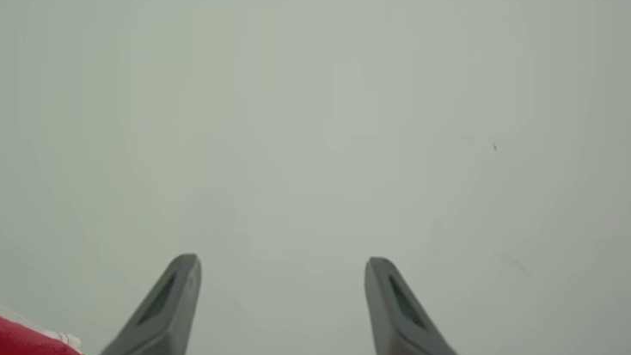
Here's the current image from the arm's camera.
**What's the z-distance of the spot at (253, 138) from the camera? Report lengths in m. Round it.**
Approx. 0.60 m

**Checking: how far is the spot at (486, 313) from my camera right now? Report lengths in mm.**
Approx. 579 mm

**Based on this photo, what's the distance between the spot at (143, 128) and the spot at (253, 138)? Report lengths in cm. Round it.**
Approx. 18 cm

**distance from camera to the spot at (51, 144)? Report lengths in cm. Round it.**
Approx. 66 cm

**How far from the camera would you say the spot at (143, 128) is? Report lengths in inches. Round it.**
Approx. 25 in

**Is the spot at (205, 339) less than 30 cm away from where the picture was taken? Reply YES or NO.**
NO

